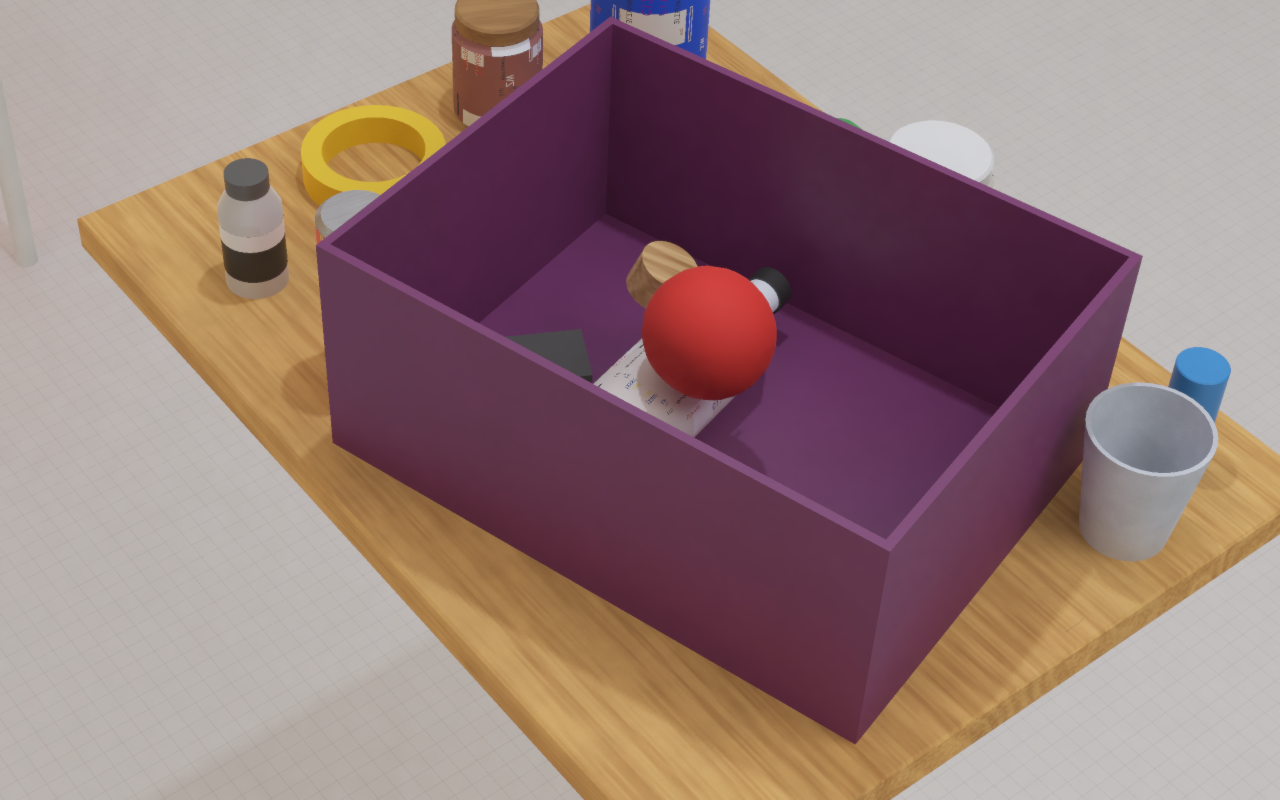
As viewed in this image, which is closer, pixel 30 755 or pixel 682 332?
pixel 682 332

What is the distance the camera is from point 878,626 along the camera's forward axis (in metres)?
1.212

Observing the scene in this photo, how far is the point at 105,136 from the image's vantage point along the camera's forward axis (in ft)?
10.291

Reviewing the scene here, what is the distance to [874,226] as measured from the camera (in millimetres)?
1456

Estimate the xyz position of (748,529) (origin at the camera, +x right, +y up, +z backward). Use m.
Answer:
(0.060, -0.072, -1.228)

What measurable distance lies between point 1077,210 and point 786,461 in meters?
1.769

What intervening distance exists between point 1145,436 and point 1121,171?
1842 mm

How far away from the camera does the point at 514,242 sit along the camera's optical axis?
1.514 meters

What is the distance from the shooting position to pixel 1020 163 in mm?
3173

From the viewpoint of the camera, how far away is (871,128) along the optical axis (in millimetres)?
3218

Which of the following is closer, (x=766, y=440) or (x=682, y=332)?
(x=682, y=332)

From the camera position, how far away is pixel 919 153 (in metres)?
1.444

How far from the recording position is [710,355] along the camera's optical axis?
4.370 feet

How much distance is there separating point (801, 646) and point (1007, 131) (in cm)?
208.3

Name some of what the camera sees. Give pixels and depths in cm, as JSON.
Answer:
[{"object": "cup", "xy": [1144, 441], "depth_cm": 140.1}]

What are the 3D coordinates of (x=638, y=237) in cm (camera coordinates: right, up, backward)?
(-0.1, 11.7, -159.3)

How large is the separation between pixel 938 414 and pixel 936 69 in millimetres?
1934
